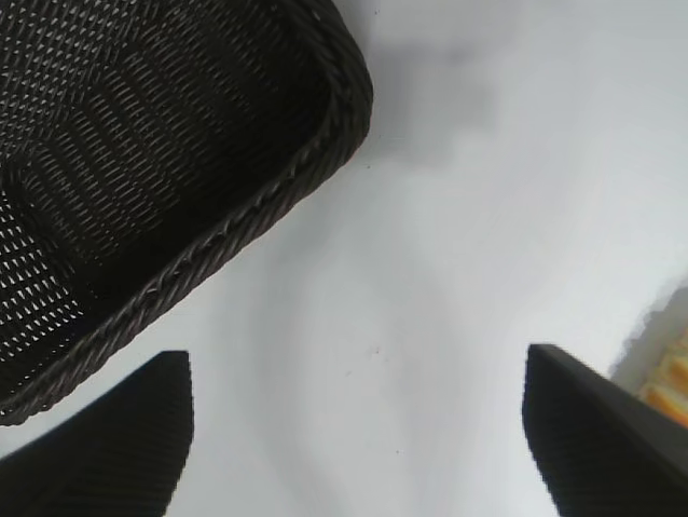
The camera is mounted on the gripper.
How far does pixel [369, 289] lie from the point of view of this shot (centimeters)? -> about 31.1 centimeters
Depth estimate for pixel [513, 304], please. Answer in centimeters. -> about 29.2 centimeters
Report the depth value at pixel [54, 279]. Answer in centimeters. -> about 34.9 centimeters
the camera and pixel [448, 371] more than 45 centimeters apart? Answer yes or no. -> no
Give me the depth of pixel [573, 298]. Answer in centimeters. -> about 28.4 centimeters
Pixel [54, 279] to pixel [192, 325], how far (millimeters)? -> about 92 millimeters
